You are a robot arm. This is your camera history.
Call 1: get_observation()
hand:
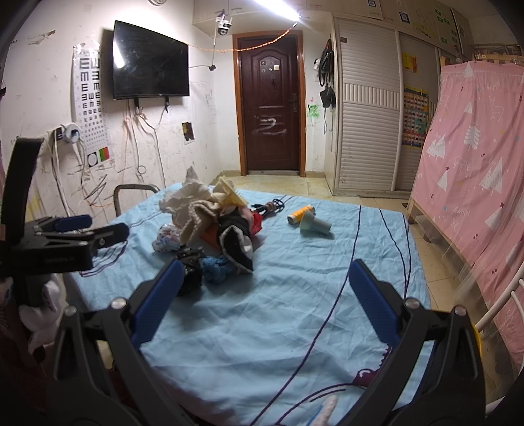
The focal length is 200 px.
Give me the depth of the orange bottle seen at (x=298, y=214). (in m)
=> 0.343 m
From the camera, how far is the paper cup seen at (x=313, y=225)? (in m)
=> 0.311 m
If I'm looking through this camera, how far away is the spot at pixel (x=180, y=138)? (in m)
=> 1.709 m
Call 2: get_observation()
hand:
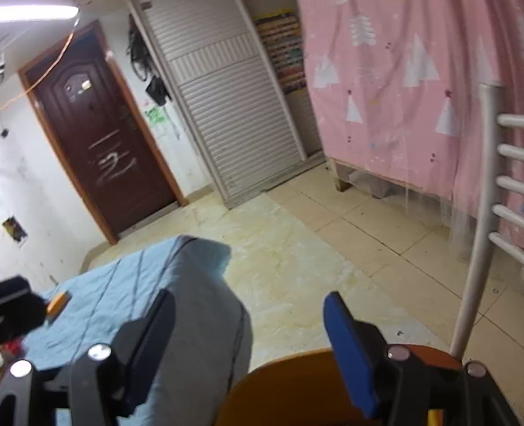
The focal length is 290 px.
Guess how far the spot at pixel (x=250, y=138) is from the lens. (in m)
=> 2.130 m
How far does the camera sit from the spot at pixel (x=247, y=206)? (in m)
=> 2.188 m
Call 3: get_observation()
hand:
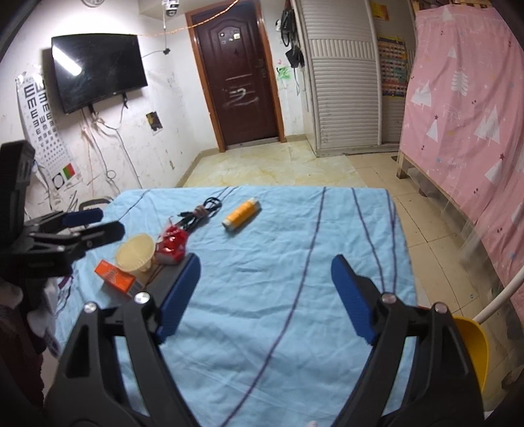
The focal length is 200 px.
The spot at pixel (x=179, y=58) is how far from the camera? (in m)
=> 1.828 m
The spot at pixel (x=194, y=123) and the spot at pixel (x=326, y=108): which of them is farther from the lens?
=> The spot at pixel (x=194, y=123)
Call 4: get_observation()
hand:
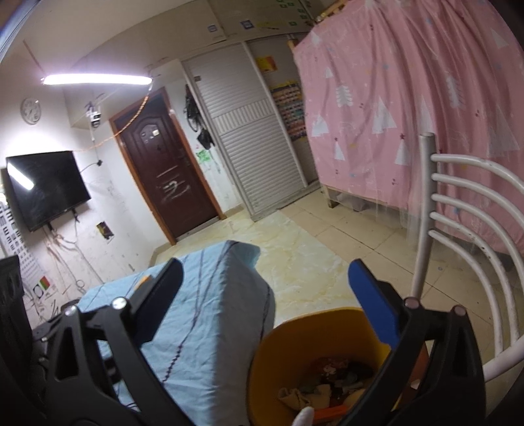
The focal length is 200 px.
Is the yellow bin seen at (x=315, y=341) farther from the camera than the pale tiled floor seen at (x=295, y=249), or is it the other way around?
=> The pale tiled floor
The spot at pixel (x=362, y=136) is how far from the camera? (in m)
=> 1.140 m
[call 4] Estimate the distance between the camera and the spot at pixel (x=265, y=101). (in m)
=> 1.992 m
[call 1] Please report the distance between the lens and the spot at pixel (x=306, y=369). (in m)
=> 0.127 m
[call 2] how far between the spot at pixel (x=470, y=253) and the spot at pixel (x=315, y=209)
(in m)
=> 1.013 m
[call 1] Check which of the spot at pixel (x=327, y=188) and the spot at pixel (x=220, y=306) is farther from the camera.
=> The spot at pixel (x=327, y=188)
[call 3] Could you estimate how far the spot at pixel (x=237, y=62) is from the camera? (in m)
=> 2.006 m
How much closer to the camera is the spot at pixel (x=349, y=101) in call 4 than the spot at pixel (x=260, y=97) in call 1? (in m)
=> 1.286 m
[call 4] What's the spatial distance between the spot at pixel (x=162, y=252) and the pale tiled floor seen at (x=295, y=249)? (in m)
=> 1.997 m
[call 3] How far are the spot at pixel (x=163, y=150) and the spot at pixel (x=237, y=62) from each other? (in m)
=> 1.417 m
